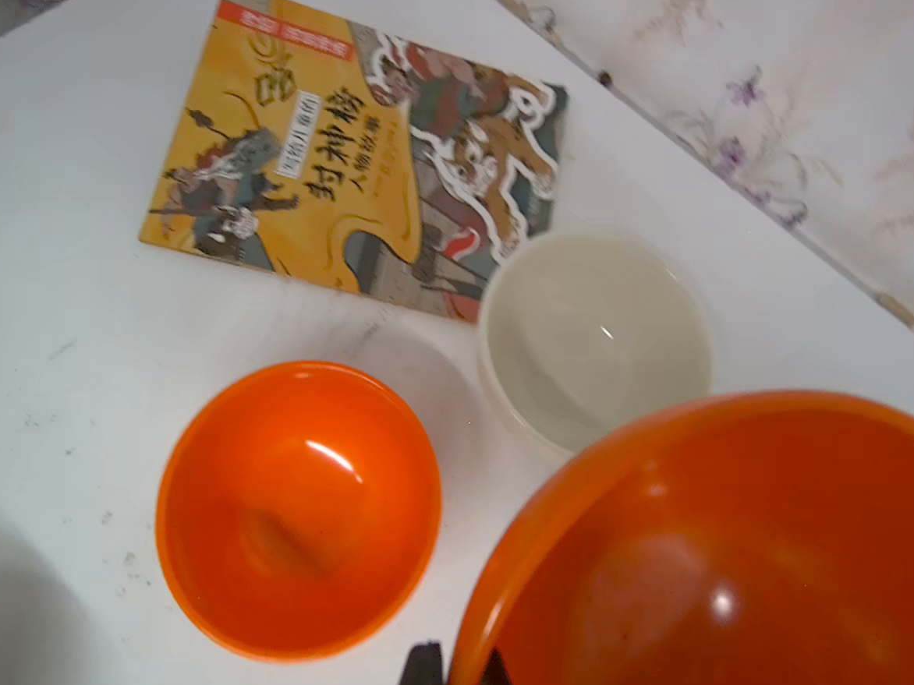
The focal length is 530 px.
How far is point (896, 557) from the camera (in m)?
0.112
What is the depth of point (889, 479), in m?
0.102
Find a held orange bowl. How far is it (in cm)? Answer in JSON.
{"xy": [759, 622], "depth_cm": 12.6}
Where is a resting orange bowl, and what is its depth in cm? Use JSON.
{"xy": [299, 509], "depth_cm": 23.9}
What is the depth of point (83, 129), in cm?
31.6
